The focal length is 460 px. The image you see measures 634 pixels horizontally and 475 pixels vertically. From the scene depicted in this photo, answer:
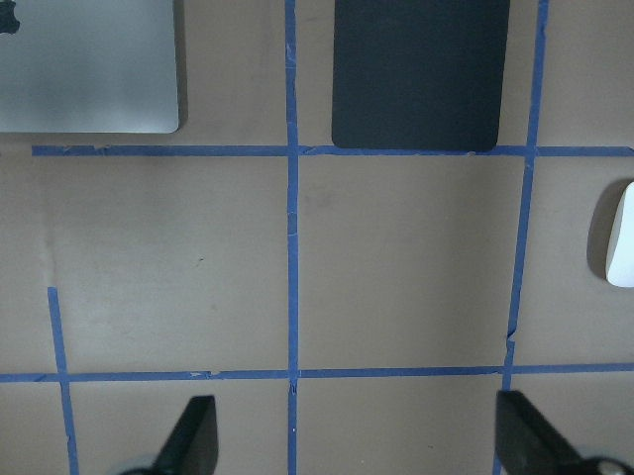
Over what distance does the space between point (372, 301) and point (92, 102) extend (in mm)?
335

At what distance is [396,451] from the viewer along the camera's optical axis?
0.530 meters

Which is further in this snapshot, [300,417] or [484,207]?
[300,417]

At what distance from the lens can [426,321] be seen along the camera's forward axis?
1.626 ft

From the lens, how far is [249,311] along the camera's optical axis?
0.485m

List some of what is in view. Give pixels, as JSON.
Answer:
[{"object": "mouse", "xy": [621, 248]}]

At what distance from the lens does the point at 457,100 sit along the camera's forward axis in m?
0.445

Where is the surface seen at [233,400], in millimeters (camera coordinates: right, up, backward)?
(-94, -179, -507)

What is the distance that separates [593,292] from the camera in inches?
19.53

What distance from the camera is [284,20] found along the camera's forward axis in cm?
42.4

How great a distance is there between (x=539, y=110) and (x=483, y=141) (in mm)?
61

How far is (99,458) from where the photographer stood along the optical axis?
0.517 metres

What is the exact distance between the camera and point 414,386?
1.681ft

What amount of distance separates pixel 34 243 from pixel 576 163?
0.551 metres

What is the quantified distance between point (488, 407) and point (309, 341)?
0.220 meters

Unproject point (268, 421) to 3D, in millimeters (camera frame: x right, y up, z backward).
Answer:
(-56, -205, -514)

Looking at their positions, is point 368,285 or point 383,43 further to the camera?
point 368,285
